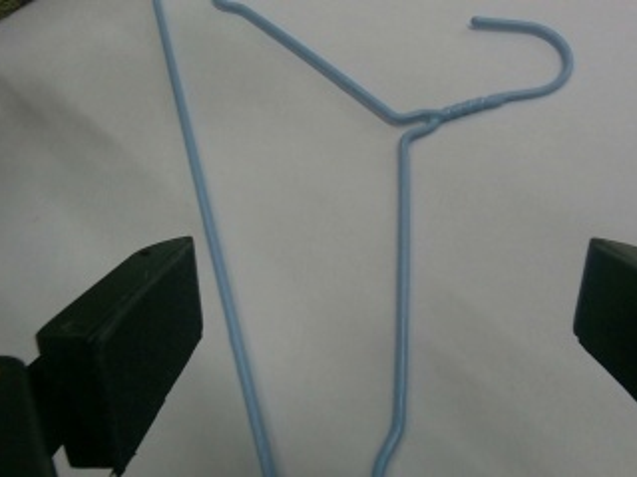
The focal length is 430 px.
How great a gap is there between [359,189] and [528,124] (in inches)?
3.47

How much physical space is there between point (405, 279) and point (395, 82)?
0.108 metres

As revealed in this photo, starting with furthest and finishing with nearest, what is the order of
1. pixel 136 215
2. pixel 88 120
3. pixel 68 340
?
1. pixel 88 120
2. pixel 136 215
3. pixel 68 340

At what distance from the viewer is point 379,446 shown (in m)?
0.156

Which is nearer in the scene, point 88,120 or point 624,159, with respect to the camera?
point 624,159

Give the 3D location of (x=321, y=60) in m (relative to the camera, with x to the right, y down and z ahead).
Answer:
(0.002, -0.097, 0.235)

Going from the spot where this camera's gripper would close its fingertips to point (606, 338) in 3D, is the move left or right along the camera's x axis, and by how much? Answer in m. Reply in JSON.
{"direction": "right", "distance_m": 0.042}

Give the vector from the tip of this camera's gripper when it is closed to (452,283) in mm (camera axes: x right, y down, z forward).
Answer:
(40, 12, 64)

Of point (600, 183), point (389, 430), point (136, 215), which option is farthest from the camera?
point (136, 215)

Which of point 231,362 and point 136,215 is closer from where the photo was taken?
point 231,362

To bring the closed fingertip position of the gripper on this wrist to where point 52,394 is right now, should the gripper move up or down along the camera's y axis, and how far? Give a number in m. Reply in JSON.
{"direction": "down", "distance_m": 0.017}

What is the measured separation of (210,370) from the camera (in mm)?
176

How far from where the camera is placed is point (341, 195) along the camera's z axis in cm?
20.0

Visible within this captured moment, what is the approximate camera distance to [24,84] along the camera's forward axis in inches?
10.17

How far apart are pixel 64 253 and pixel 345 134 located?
0.144 metres

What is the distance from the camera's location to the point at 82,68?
10.14 inches

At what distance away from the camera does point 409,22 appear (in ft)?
0.784

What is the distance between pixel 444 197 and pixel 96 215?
6.51 inches

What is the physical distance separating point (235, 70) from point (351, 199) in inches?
4.16

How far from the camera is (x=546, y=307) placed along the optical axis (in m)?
0.166

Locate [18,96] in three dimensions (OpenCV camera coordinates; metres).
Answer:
(-0.169, -0.081, 0.255)

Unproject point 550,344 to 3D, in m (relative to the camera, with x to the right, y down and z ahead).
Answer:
(0.089, 0.041, 0.160)

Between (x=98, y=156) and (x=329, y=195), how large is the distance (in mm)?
124

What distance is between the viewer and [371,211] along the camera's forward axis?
0.195m

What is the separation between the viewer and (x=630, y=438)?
0.472 feet

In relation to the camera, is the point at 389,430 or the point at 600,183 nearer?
the point at 389,430

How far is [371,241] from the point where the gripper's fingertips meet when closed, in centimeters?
7.8
